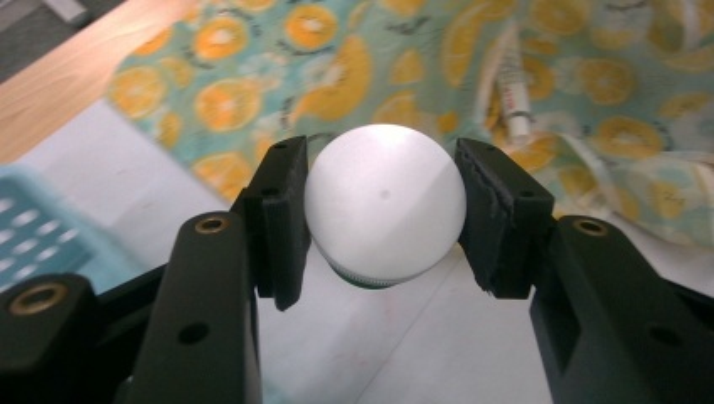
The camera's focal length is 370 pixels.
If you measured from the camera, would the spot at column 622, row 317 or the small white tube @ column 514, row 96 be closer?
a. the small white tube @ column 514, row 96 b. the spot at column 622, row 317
b
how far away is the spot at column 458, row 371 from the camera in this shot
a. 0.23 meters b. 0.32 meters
a
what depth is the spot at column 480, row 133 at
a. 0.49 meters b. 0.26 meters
b
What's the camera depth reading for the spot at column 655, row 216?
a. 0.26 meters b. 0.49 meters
a
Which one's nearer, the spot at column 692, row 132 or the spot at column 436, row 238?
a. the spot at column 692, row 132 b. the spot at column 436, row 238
b
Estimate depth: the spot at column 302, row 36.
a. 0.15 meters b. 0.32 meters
b
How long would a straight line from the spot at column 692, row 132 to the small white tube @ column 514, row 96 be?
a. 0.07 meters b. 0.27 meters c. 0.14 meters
c
